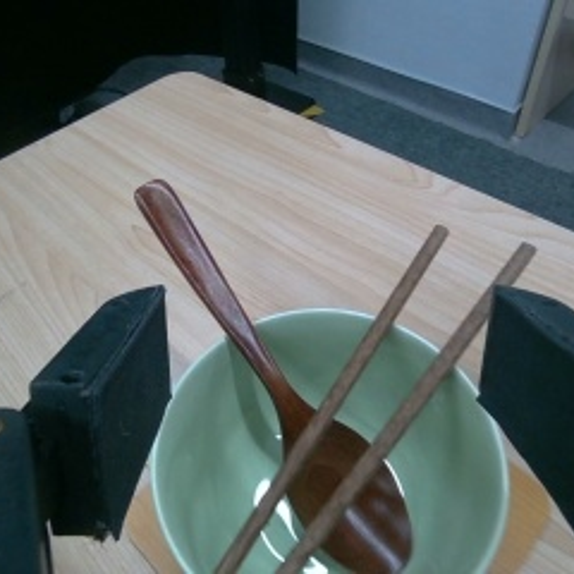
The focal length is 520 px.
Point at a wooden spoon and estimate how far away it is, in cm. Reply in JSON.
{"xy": [367, 544], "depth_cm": 19.4}
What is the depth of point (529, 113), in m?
1.37
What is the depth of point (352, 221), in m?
0.36
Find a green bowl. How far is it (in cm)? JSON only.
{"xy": [216, 462], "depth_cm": 22.1}
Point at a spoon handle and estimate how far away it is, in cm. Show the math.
Location: (159, 204)
Opposite edges: (148, 185), (283, 408)
Apparent size = √((283 − 148)² + (408 − 185)²) = 261 px
Actual size ≈ 10.5 cm
Depth = focal length × actual size ÷ apparent size = 520 × 10.5 ÷ 261 = 20.9 cm
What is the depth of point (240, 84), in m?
1.52
